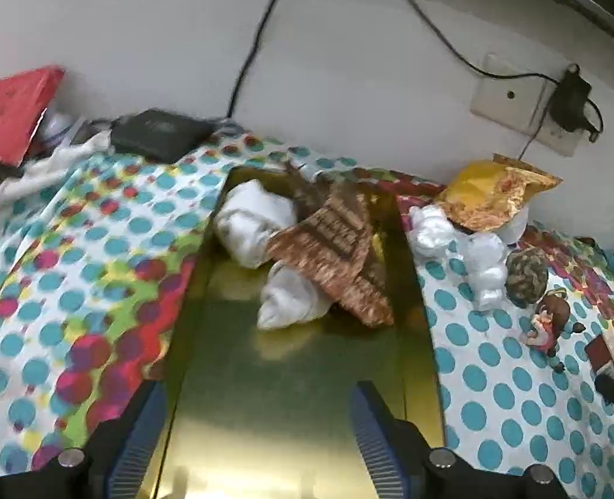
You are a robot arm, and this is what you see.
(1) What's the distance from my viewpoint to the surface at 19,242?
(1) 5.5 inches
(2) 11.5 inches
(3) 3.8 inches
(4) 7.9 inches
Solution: (2)
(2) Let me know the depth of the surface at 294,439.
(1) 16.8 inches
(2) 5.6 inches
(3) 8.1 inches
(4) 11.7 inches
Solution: (3)
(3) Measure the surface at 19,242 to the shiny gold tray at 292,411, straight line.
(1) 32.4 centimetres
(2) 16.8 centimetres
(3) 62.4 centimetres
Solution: (1)
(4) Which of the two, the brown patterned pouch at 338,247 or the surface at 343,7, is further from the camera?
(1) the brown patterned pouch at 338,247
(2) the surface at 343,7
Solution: (2)
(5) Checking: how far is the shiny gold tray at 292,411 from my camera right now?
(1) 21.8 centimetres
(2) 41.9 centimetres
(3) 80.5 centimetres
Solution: (1)
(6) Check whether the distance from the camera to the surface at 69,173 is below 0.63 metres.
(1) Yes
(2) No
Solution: (1)
